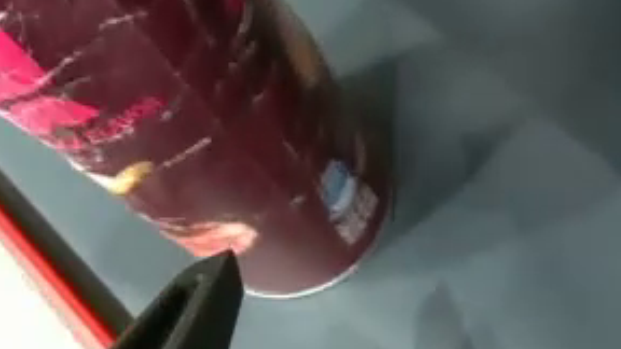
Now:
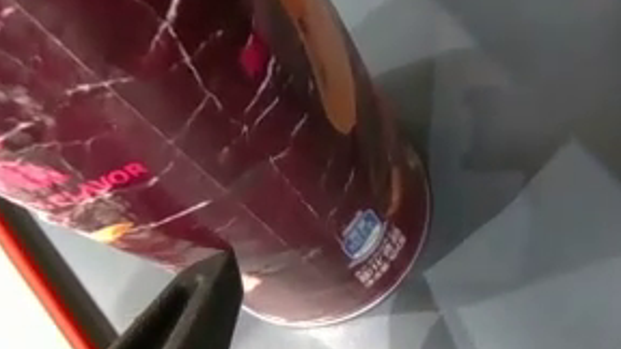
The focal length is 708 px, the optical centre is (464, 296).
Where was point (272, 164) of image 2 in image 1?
[255, 104]
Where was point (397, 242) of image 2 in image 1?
[370, 200]
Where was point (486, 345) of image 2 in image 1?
[464, 301]
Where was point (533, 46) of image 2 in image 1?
[485, 38]
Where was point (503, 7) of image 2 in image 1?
[455, 7]
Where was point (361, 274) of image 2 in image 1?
[341, 229]
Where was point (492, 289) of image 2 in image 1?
[465, 251]
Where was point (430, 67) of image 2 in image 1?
[393, 65]
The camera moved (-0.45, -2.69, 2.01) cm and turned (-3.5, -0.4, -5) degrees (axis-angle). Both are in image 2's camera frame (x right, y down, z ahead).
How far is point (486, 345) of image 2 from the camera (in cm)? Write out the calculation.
Match in image 1: (464, 301)
Lens distortion: small
Without the rotation = (464, 301) rotated by (3.5, 0.4, 5) degrees = (470, 258)
Disparity in y = 258 - 345 = -87 px
Pixels from centre = 258 - 296 = -38 px
Depth = (focal length * move down - pixels from centre * move ahead) / disparity = (708 * (-2.69) - (-38) * 2.01) / (-87) = (-1904.52 - (-76.38)) / (-87) = -1828.14 / (-87) = 21.0 cm
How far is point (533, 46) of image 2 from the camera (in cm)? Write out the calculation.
Match in image 1: (485, 38)
Lens distortion: small
Without the rotation = (485, 38) rotated by (3.5, 0.4, 5) degrees = (515, -9)
Disparity in y = -9 - 46 = -55 px
Pixels from centre = -9 - 296 = -305 px
Depth = (focal length * move down - pixels from centre * move ahead) / disparity = (708 * (-2.69) - (-305) * 2.01) / (-55) = (-1904.52 - (-613.05)) / (-55) = -1291.47 / (-55) = 23.5 cm
